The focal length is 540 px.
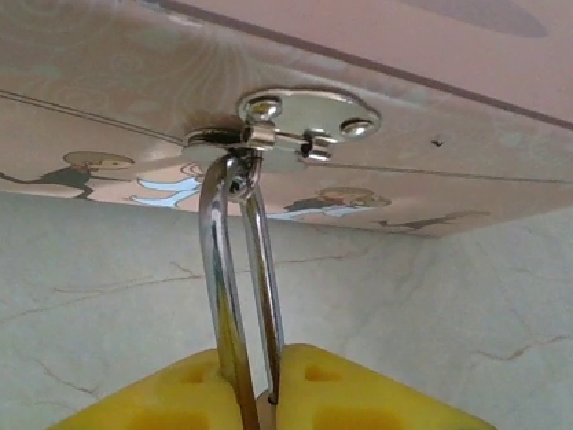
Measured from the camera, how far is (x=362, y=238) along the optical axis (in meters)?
0.18

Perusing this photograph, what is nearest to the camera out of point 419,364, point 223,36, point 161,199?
point 223,36

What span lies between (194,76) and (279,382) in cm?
4.4

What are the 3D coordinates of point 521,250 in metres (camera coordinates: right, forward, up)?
(0.092, 0.218, -0.014)

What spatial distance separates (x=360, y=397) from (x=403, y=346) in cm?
11.2

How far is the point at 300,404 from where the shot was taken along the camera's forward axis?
7.3cm

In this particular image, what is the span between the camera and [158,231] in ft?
0.50

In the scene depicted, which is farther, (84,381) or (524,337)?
(524,337)

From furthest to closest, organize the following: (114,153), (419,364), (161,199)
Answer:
(419,364)
(161,199)
(114,153)

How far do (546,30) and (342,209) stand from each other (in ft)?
0.21

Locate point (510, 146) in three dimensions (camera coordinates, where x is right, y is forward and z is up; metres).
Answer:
(0.040, 0.097, 0.012)

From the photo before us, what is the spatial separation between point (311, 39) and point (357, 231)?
12.4cm

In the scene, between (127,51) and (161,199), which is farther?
(161,199)

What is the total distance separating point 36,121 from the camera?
7.9cm

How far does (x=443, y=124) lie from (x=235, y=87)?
1.38 inches

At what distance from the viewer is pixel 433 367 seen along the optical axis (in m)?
0.18

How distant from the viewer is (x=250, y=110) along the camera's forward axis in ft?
0.24

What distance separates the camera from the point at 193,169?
0.337 feet

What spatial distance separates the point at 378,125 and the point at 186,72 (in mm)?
31

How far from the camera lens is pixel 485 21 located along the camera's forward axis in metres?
0.09

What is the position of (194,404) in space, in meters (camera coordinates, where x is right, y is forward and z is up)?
(-0.012, 0.073, -0.025)

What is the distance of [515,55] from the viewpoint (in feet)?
0.29

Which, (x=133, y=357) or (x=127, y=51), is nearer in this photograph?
(x=127, y=51)
